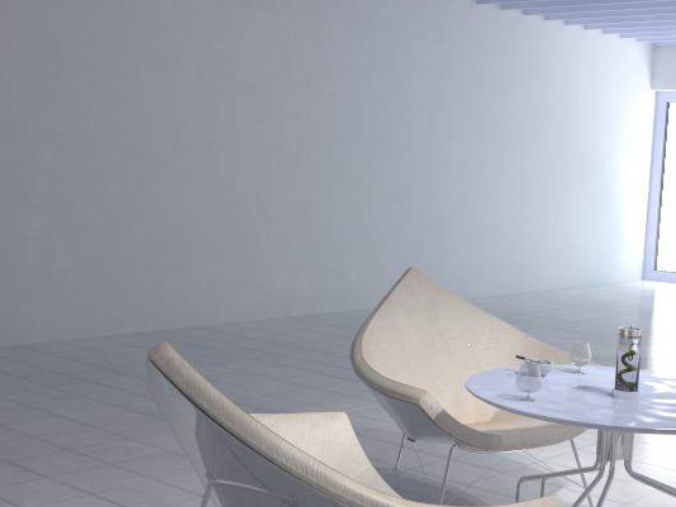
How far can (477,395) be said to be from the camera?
9.60 feet

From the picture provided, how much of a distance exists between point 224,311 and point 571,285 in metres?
4.51

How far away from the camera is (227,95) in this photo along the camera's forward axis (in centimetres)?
737

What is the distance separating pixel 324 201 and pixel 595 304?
111 inches

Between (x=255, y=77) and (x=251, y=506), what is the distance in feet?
18.3

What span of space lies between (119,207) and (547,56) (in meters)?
4.88

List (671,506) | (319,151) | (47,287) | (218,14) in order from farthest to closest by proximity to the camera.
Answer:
(319,151), (218,14), (47,287), (671,506)

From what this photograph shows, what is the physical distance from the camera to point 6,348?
20.5 ft

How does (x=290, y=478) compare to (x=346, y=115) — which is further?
(x=346, y=115)

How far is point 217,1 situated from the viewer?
7.24 metres

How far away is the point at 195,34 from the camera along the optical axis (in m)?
7.13

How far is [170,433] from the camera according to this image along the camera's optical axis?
4530 mm

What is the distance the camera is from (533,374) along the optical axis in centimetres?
286

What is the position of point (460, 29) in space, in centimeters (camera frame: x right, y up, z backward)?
(100, 182, -916)

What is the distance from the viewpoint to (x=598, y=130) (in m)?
11.0

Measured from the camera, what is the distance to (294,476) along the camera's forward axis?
2065mm

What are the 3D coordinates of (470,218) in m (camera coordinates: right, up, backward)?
(1.12, 0.30, -9.51)

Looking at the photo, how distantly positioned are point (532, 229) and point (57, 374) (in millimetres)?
5690

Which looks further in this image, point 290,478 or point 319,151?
point 319,151

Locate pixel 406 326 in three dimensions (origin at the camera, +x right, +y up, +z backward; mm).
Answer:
(241, -256, -3906)

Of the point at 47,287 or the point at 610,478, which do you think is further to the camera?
the point at 47,287

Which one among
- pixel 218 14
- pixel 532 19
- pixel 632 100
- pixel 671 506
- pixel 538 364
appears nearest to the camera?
pixel 538 364

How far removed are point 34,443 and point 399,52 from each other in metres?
5.15
